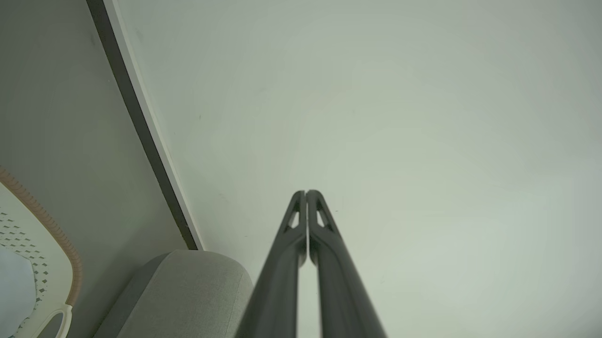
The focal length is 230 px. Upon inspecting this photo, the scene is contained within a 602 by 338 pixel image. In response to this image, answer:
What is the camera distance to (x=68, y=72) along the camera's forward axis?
1.509 ft

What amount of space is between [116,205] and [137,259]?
193mm

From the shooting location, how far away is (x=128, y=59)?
21.49 inches

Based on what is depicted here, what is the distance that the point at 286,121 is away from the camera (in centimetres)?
63.6

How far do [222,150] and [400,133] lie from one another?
0.523 meters

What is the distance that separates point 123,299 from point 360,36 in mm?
860

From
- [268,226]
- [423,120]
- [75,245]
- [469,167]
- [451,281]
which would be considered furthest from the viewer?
[451,281]

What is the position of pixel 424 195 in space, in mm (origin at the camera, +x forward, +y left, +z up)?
(767, -419, -56)

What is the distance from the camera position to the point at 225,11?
0.496m

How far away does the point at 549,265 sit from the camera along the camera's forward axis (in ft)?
3.167

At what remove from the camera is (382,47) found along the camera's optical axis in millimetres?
526

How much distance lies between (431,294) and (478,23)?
1.143 m

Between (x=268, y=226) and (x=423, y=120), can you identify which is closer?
(x=423, y=120)

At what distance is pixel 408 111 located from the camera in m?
0.609

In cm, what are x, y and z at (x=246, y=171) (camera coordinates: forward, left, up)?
(73.5, 17.4, 2.2)

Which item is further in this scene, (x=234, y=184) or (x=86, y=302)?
(x=234, y=184)

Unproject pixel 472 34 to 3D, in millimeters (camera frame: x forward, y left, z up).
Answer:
(501, -391, 328)

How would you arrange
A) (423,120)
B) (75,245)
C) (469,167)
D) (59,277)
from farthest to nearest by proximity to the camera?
(469,167), (423,120), (75,245), (59,277)

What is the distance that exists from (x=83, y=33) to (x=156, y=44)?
15.2 centimetres

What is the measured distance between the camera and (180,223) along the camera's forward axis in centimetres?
87.9

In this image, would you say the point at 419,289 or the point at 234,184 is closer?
the point at 234,184

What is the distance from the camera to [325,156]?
696mm

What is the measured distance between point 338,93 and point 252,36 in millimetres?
244
